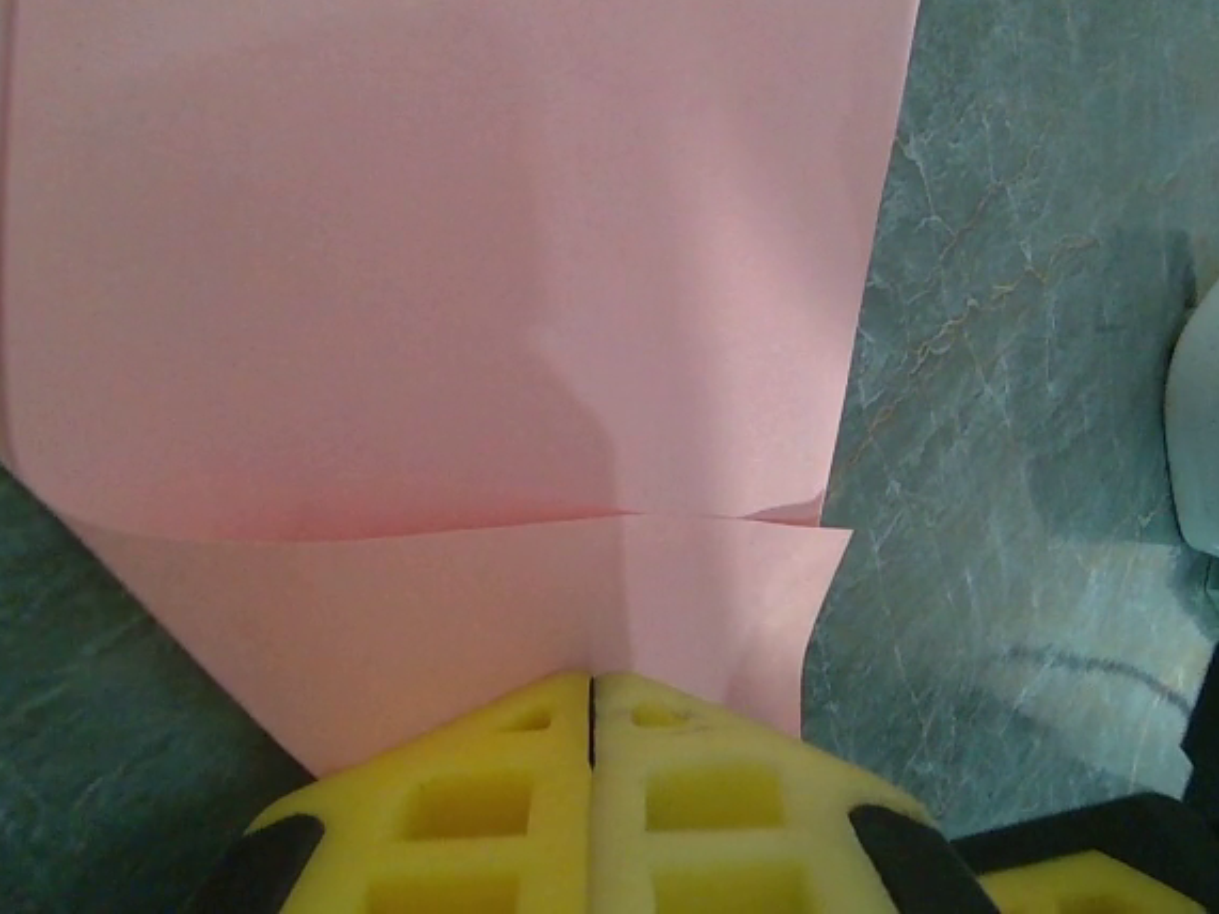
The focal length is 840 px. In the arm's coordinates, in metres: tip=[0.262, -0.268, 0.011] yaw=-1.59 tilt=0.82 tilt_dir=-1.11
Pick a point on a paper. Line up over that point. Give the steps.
Paper: pixel (417, 231)
Going straight down, the gripper lands at: (596, 708)
Offset right in the picture ≈ -0.021 m
Offset up in the picture ≈ 0.052 m
Picture right, in the arm's axes = (cos(yaw), sin(yaw)) = (cos(-1.59), sin(-1.59)) = (-0.019, -1.000)
Picture up, in the arm's axes = (-sin(yaw), cos(yaw)) = (1.000, -0.019)
Move = offset right × picture right + offset up × picture up = -0.021 × (-0.019, -1.000) + 0.052 × (1.000, -0.019) = (0.052, 0.020) m
Goal = tip + move = (0.262, -0.268) + (0.052, 0.020) = (0.314, -0.248) m
Distance to move = √(0.052² + 0.020²) = 0.056 m
Lined up before the move (within 0.02 m)? 0.056 ≥ 0.02, so no
